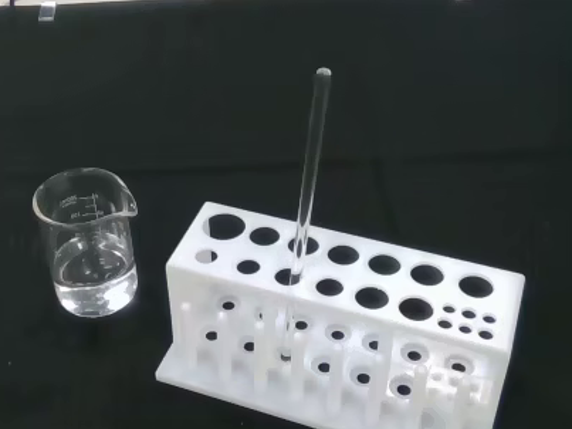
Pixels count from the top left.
Find the white test tube rack. Give the pixel, then the depth in centimetres.
=> <339, 333>, 58 centimeters
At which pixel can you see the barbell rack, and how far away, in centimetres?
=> This photo doesn't show any barbell rack.
Let me know the depth of the point at <544, 191>. Reply in plain English.
=> Roughly 79 centimeters.
